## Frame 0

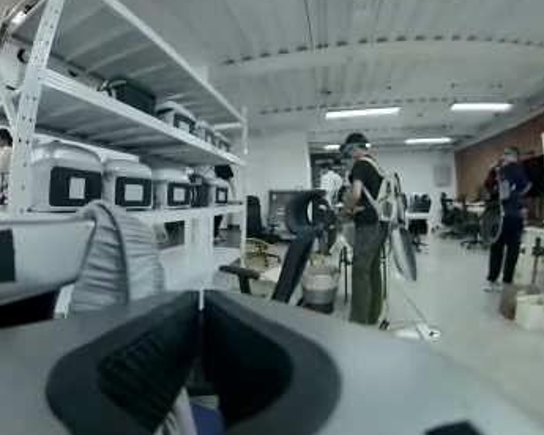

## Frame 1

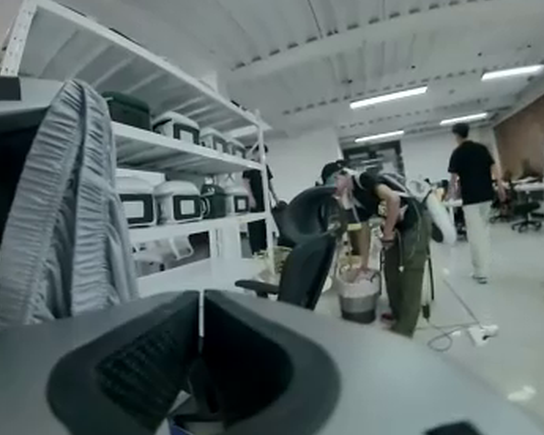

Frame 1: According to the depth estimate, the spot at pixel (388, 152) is 17.0 ft from the camera.
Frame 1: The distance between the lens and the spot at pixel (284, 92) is 11.6 ft.
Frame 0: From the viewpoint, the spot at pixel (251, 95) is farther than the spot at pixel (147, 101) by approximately 9.1 ft.
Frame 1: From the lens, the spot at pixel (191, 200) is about 4.3 ft away.
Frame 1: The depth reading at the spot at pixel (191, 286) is 4.5 ft.
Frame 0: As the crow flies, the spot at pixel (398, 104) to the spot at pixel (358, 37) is 7.6 ft.
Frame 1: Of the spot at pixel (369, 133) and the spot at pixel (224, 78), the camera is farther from the spot at pixel (369, 133).
